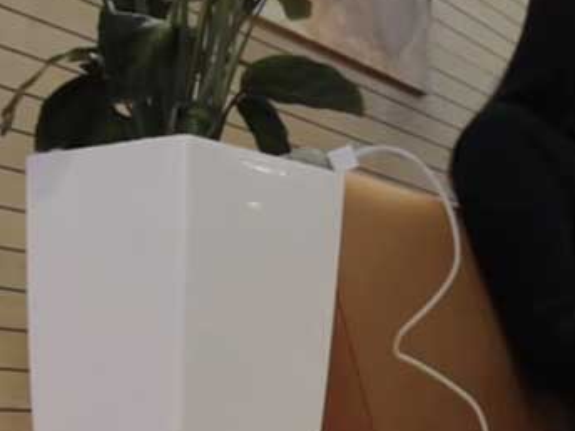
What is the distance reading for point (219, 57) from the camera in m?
1.05

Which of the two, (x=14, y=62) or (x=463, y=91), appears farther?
(x=463, y=91)

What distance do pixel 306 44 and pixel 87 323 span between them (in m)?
0.98

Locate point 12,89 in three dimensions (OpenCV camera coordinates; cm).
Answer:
(-30, -14, 148)

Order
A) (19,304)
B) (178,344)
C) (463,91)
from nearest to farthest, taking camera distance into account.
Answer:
(178,344), (19,304), (463,91)

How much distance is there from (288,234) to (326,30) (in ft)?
3.09

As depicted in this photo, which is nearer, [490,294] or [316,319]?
[316,319]

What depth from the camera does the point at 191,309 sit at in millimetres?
930

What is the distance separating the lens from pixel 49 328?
39.1 inches

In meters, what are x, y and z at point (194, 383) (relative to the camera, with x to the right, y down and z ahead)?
(-0.06, 0.12, 0.93)

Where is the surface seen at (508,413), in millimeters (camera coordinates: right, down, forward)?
(281, 252, 1660)

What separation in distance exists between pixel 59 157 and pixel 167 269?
14cm

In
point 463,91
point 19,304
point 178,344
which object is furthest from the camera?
point 463,91

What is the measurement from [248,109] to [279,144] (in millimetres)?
40

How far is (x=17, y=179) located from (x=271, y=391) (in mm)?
589

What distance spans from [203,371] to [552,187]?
81 cm

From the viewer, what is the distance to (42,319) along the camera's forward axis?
1.00 m

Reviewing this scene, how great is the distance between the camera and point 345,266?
4.96ft

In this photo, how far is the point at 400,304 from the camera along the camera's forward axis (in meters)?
1.55

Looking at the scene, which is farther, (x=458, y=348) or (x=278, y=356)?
(x=458, y=348)

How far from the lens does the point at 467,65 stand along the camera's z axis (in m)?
2.33

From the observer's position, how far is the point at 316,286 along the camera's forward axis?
1033mm

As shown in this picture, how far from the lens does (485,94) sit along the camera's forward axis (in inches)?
93.8
